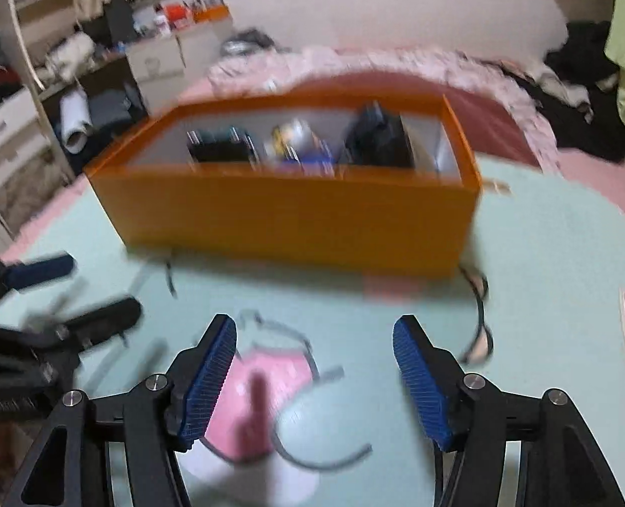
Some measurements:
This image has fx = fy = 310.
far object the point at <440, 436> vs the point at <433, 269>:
the point at <433, 269>
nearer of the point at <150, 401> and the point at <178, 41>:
the point at <150, 401>
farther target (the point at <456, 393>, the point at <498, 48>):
the point at <498, 48>
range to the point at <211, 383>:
8.5 cm
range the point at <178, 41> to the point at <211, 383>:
143.7 cm
